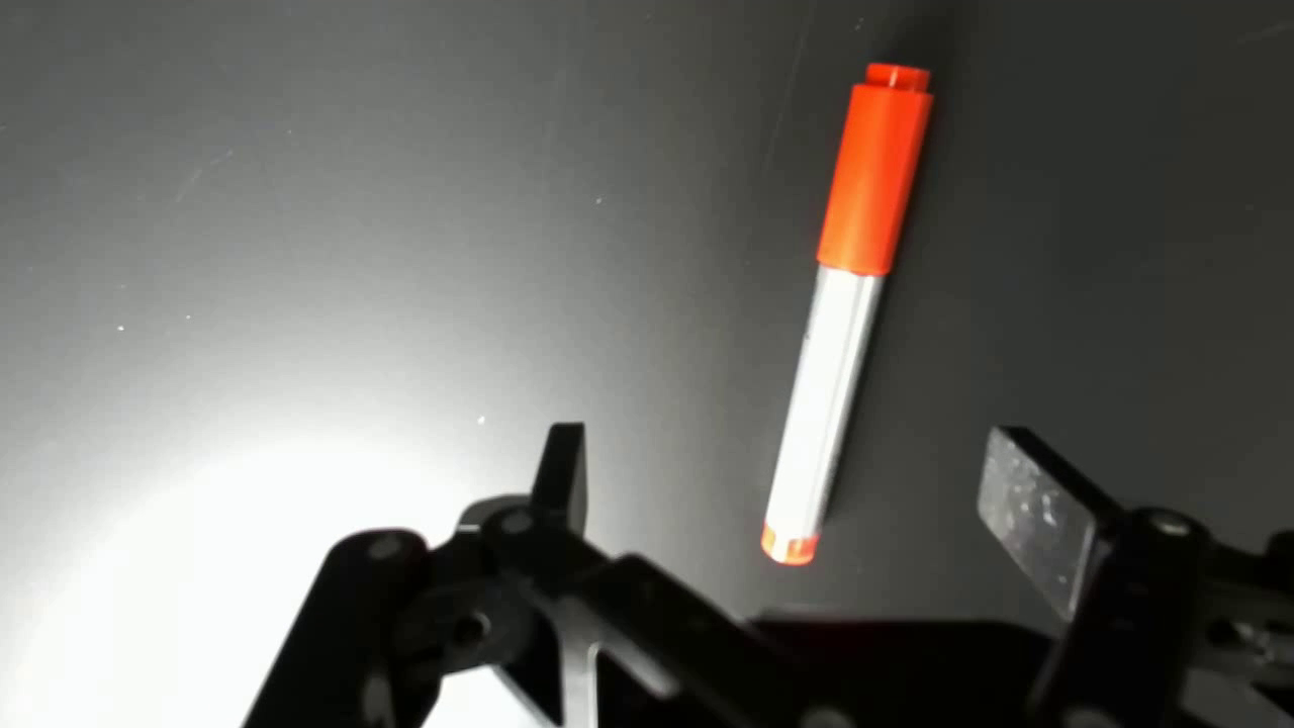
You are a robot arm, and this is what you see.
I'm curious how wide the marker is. Best guess: 1.7 cm.
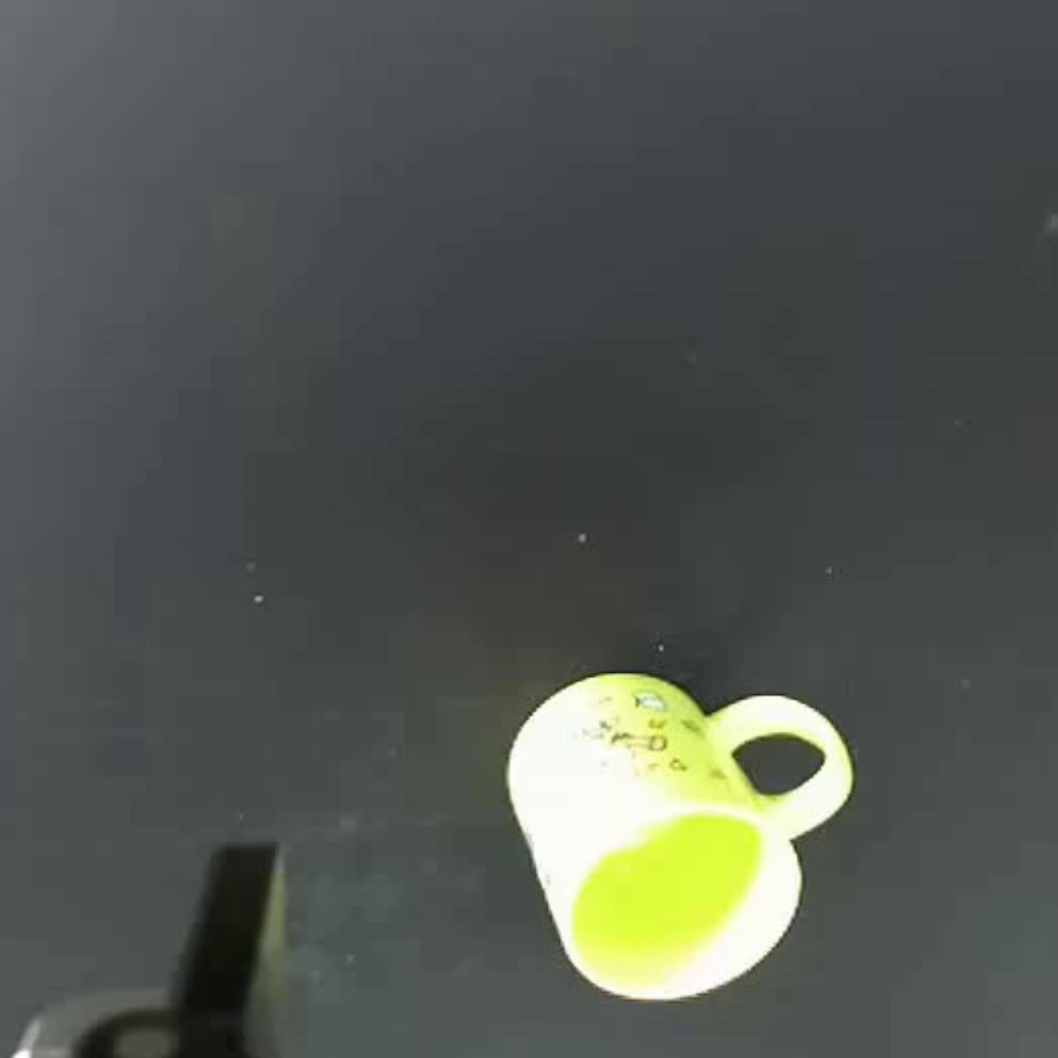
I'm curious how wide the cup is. Best guess: 10.5 cm.
